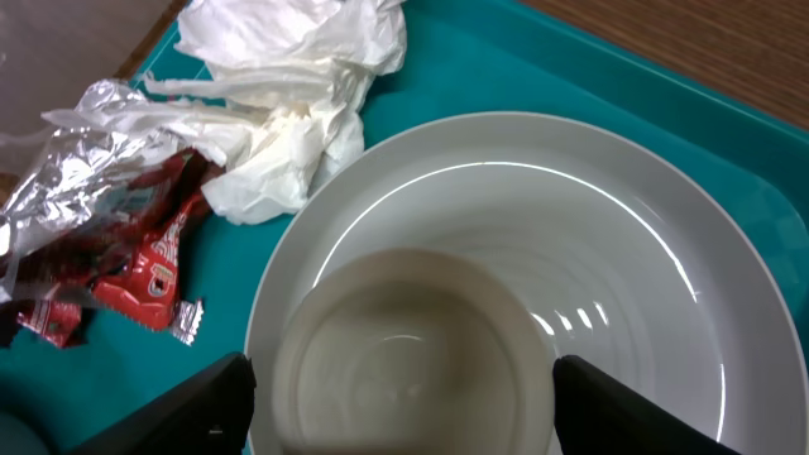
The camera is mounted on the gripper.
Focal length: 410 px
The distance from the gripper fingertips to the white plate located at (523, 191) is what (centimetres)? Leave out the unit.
9.9
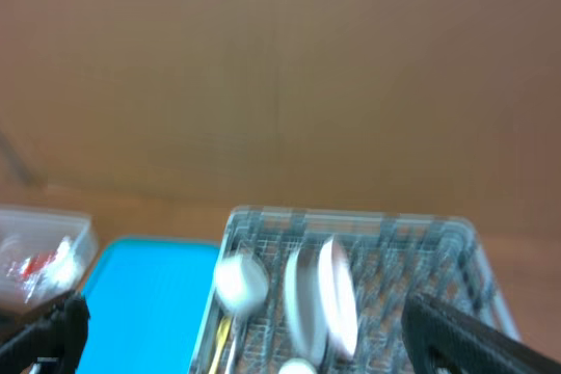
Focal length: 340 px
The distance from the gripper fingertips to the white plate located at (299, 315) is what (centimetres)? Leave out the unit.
44.0
